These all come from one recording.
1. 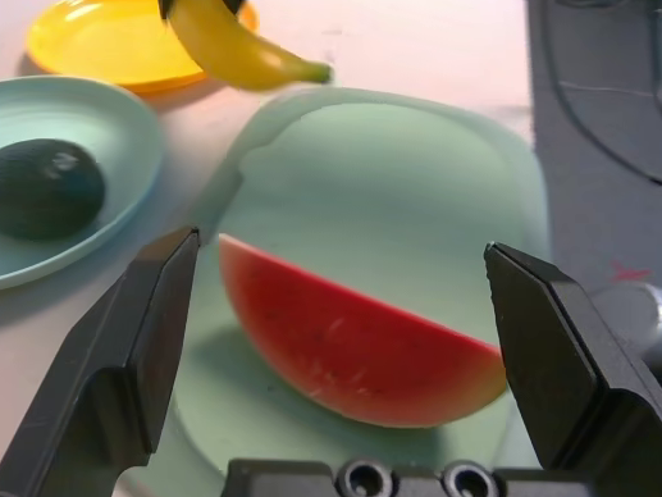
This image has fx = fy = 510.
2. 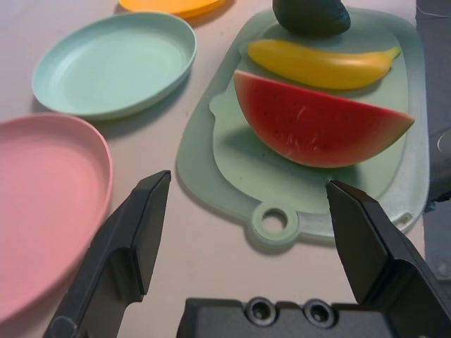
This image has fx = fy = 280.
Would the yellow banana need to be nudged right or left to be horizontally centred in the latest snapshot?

left

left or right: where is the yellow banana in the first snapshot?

left

